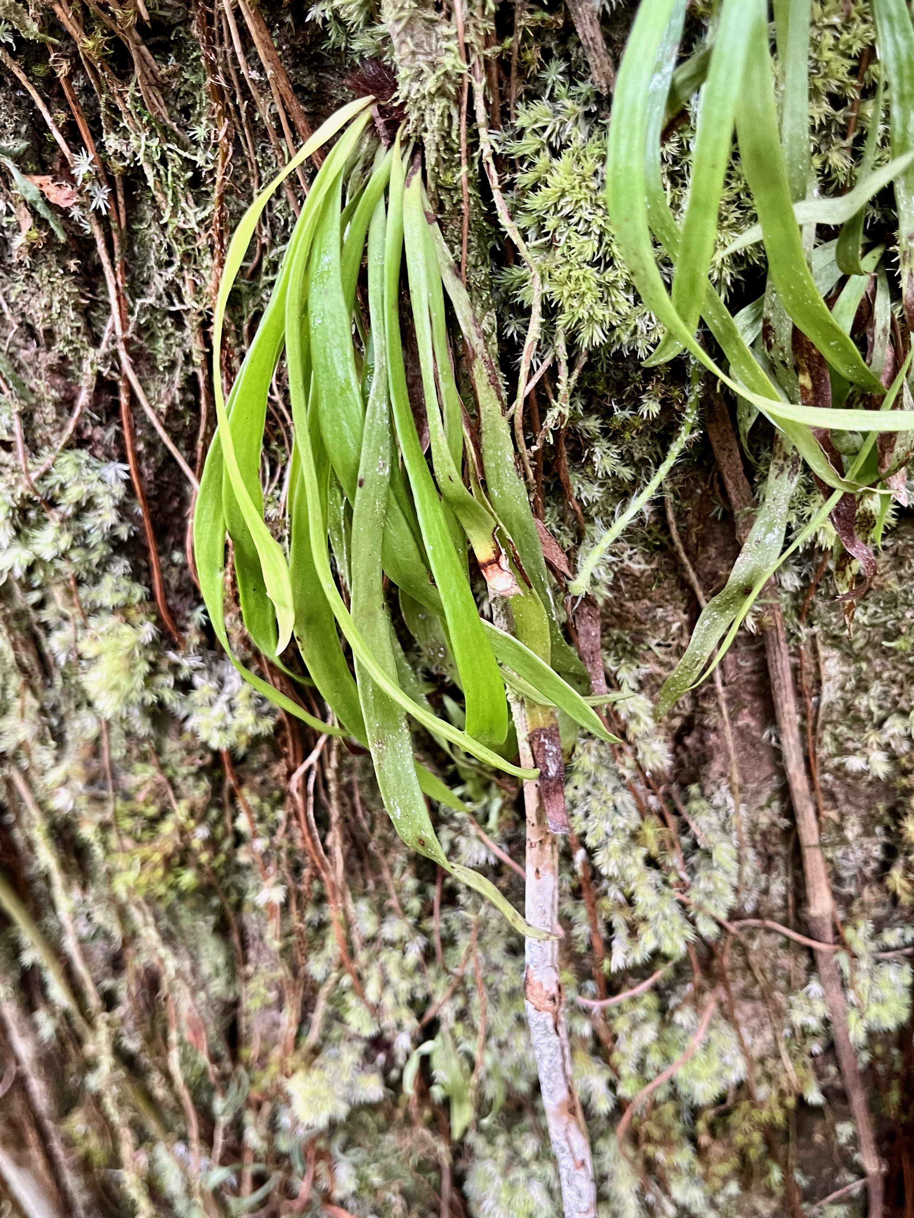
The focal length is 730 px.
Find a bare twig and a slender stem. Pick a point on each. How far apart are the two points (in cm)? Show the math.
Bare twig: at (669, 1070), depth ≈ 24.1 cm
Slender stem: at (634, 503), depth ≈ 18.6 cm
Gap in the image plane ≈ 18.2 cm
Depth gap = 24.1 − 18.6 = 5.5 cm
Total distance = √(gap in the image plane² + depth gap²) = √(18.2² + 5.5²) = 19.0 cm
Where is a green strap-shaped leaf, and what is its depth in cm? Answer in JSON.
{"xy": [377, 609], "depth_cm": 17.5}
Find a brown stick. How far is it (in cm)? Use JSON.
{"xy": [719, 693], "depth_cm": 23.0}
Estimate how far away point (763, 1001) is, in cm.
24.5
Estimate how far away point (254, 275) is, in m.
0.214
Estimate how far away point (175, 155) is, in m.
0.209
